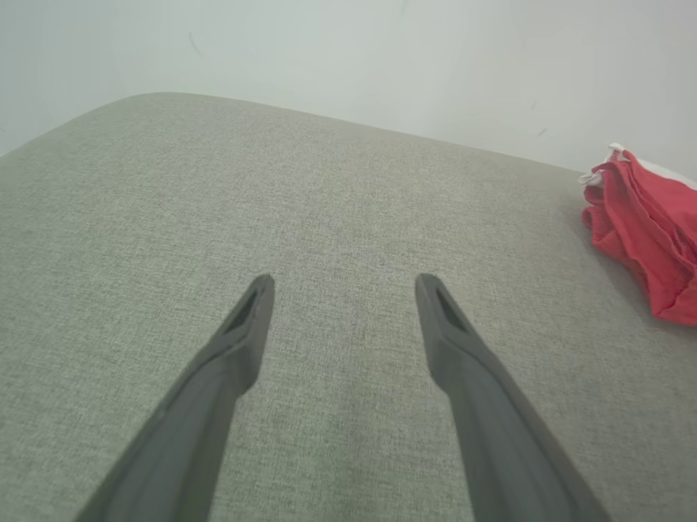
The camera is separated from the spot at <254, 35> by 0.55 m.
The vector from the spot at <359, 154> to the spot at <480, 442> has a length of 0.31 m.
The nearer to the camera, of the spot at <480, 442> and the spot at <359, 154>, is the spot at <480, 442>.
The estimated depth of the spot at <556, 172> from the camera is 0.39 m.
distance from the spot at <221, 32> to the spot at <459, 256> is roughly 0.54 m
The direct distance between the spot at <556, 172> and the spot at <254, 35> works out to 0.48 m.
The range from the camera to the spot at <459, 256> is 0.24 m.
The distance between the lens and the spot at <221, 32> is 0.55 m.
